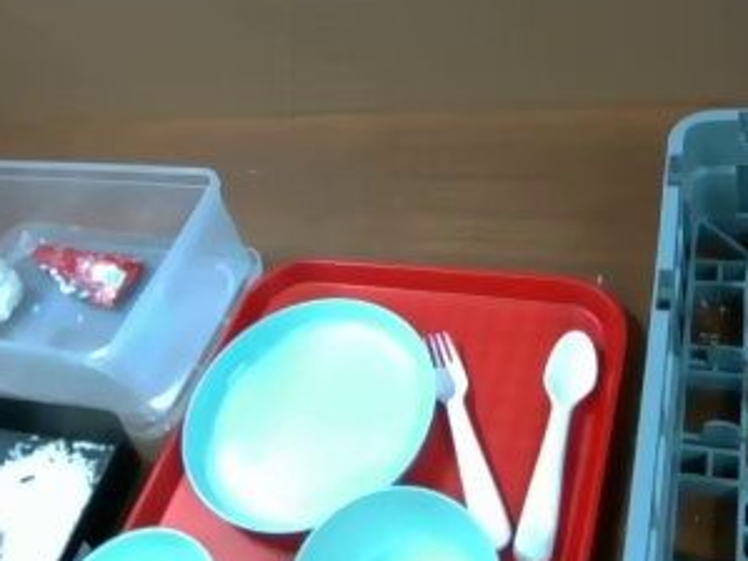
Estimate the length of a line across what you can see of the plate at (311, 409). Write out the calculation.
Real size ≈ 18.6 cm
Edge pixels: (187, 476), (426, 349)
Size in pixels = √((426 − 187)² + (476 − 349)²) = 271 px
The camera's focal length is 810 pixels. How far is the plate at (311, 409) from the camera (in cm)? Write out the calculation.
Distance = focal length × real size ÷ size in pixels = 810 × 18.6 ÷ 271 = 55.6 cm
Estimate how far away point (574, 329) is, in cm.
56.0
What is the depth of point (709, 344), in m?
0.52
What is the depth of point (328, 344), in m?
0.61
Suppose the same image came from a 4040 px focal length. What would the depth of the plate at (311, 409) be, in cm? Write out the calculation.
Distance = focal length × real size ÷ size in pixels = 4040 × 18.6 ÷ 271 = 277.3 cm
